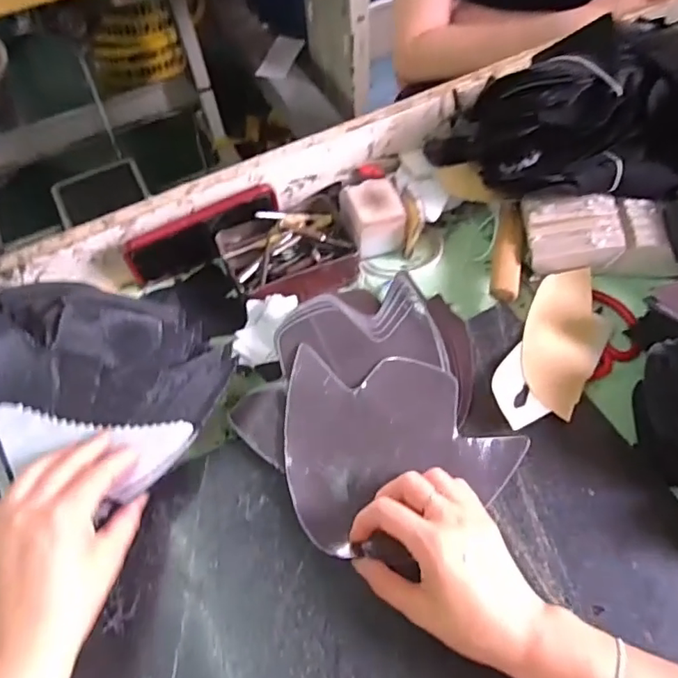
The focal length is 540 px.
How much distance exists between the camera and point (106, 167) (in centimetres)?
174.1

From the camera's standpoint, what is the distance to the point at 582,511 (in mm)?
417

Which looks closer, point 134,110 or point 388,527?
point 388,527

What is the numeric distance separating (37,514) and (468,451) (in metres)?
0.307

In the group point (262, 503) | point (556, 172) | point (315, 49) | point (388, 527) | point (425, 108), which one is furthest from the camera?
point (315, 49)

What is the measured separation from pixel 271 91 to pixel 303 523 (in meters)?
1.660

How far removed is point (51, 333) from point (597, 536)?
45.2 cm

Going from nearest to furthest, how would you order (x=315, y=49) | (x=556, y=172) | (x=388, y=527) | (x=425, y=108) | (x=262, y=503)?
1. (x=388, y=527)
2. (x=262, y=503)
3. (x=556, y=172)
4. (x=425, y=108)
5. (x=315, y=49)

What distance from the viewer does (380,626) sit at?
38.0cm

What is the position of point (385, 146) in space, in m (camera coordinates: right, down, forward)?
(0.052, -0.214, 0.604)

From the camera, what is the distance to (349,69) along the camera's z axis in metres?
1.565

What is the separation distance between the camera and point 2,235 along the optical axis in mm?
1818

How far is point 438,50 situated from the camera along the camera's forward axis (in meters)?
0.799

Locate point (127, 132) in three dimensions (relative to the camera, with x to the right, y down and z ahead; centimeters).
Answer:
(-73.2, -71.2, 187.2)

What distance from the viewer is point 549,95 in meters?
0.498

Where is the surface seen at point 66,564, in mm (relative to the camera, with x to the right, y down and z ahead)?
(-167, 139, 333)

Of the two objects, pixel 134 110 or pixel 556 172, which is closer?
pixel 556 172

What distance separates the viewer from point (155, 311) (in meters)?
0.466

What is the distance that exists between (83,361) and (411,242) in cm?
33.2

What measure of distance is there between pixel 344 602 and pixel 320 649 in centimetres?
3.4

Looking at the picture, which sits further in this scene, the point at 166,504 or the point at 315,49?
the point at 315,49

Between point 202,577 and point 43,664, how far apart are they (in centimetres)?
11.6

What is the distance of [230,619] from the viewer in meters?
0.389
